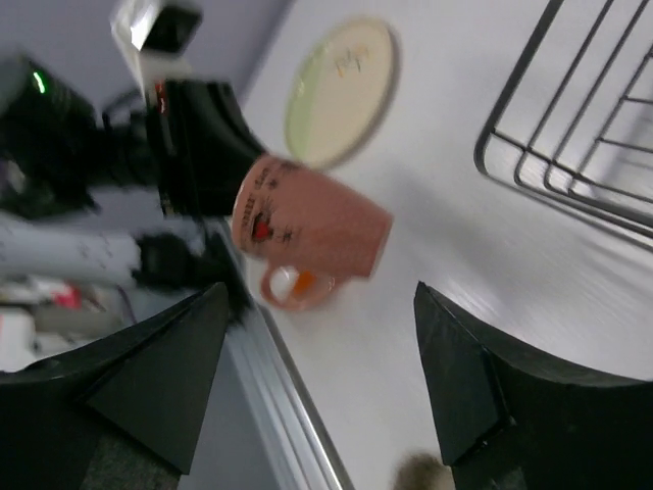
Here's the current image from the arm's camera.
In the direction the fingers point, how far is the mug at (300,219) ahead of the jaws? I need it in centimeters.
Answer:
7.8 centimeters
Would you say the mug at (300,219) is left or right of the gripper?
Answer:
Left
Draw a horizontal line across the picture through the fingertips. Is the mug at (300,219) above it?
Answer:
Yes
